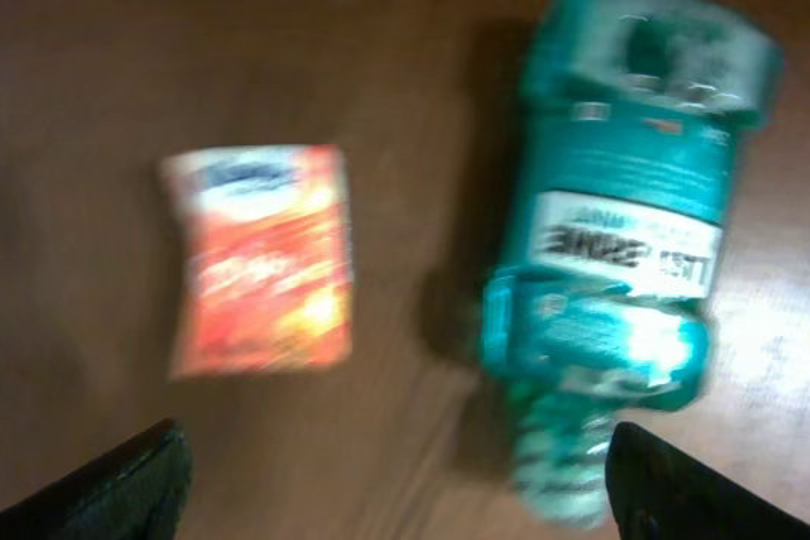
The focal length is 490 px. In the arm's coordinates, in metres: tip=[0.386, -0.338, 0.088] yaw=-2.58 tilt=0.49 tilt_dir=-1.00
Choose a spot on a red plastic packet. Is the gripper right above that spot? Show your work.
Red plastic packet: pixel (258, 194)
Where the gripper would land: (397, 372)
Offset right in the image ≈ -0.048 m
Offset up in the image ≈ 0.063 m
Image right, in the arm's axes = (cos(yaw), sin(yaw)) = (cos(-2.58), sin(-2.58)) = (-0.846, -0.533)
Image up, in the arm's axes = (-sin(yaw), cos(yaw)) = (0.533, -0.846)
Move = offset right × image right + offset up × image up = -0.048 × (-0.846, -0.533) + 0.063 × (0.533, -0.846) = (0.074, -0.028) m
Goal = tip + move = (0.386, -0.338) + (0.074, -0.028) = (0.460, -0.366) m
Distance to move = √(0.074² + (-0.028)²) = 0.079 m
Lined up (within 0.02 m)? 0.079 ≥ 0.02, so no
